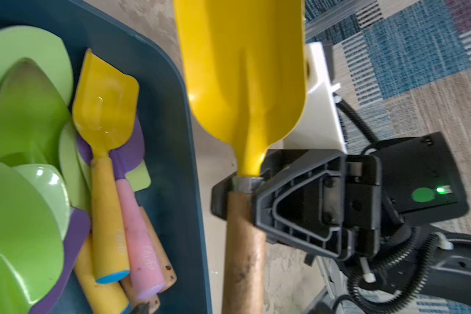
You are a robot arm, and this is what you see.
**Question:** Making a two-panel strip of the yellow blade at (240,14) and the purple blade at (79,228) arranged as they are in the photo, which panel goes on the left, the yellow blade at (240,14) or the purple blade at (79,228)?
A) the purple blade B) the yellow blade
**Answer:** A

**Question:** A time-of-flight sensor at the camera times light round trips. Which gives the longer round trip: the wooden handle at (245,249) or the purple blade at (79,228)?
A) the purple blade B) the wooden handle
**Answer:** A

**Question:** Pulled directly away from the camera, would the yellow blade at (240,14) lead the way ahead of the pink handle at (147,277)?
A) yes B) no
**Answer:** B

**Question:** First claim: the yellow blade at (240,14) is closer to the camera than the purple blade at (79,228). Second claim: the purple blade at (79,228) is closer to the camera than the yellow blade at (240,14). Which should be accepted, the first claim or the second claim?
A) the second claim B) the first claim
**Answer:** B

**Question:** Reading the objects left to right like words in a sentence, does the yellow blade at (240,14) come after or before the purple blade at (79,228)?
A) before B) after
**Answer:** B

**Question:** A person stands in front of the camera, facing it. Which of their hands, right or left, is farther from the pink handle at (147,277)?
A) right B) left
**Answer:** B

